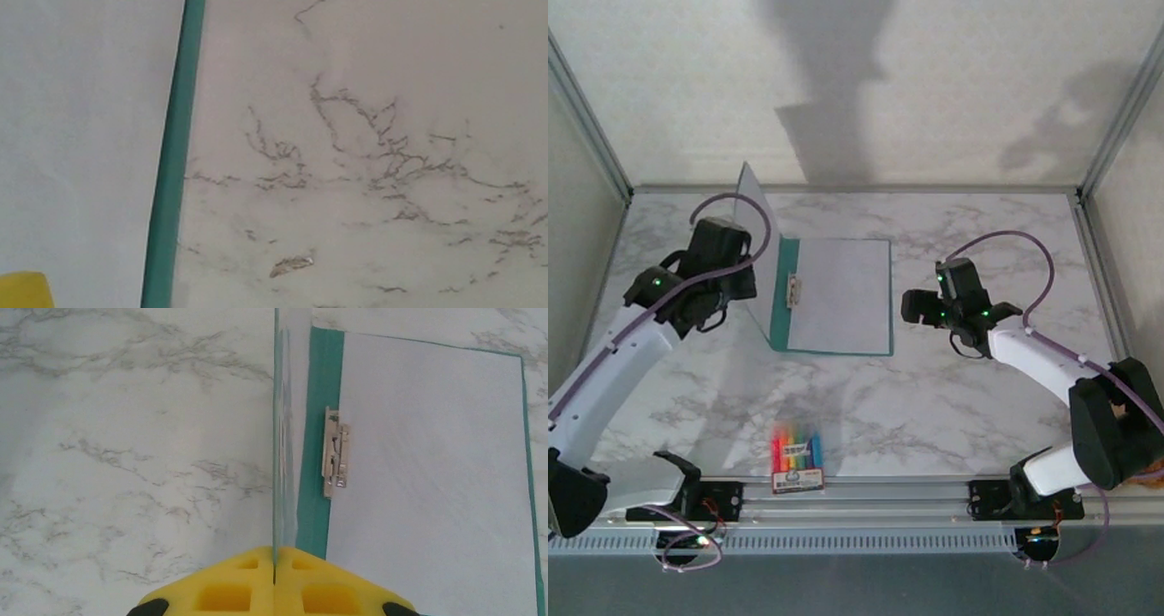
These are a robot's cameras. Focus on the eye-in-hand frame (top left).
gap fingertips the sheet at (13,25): 19.4 cm.
